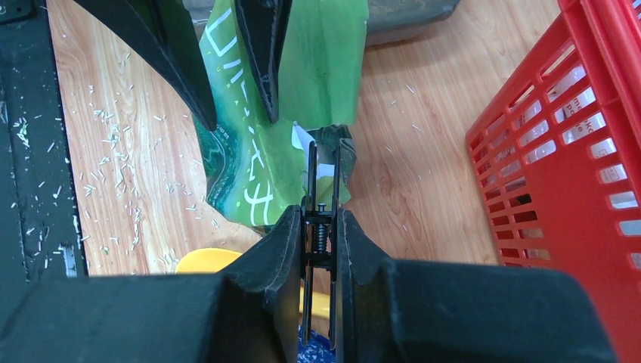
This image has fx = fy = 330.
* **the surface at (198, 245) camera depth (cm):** 37.3
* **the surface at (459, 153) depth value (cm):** 38.6
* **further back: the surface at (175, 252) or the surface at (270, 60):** surface at (175, 252)
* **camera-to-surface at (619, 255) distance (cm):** 18.8
